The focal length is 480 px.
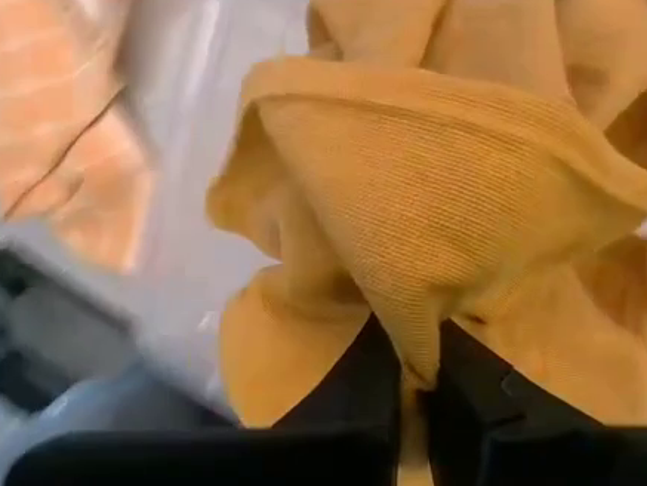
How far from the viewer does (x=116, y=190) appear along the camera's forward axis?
39.7 cm

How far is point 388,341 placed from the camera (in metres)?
0.085

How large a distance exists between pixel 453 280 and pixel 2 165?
405 millimetres

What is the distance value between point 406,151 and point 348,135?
0.036 feet

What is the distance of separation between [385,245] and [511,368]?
29 millimetres

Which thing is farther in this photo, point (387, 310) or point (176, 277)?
point (176, 277)

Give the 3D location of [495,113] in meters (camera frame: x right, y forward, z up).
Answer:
(0.030, 0.081, 0.022)

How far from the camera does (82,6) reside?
31.4 cm

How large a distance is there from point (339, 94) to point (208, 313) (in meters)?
0.368

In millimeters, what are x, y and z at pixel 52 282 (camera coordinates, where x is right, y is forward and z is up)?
(-261, 486, -38)

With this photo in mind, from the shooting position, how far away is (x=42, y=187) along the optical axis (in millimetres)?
393

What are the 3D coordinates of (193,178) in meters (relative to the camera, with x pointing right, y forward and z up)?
(-0.099, 0.378, 0.049)

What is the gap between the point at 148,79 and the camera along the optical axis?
0.357 metres

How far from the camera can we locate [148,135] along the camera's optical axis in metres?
0.377

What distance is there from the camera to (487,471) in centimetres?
5.8

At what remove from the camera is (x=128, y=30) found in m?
0.347

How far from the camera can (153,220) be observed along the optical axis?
16.06 inches

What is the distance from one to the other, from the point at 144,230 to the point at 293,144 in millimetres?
354

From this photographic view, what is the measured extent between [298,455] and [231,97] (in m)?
0.330

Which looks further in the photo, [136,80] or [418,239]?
[136,80]

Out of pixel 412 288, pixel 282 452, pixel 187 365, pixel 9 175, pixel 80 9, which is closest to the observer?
pixel 282 452

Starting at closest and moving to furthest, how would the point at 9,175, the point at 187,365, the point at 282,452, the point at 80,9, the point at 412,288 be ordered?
1. the point at 282,452
2. the point at 412,288
3. the point at 80,9
4. the point at 9,175
5. the point at 187,365

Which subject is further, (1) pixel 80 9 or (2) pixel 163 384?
(2) pixel 163 384
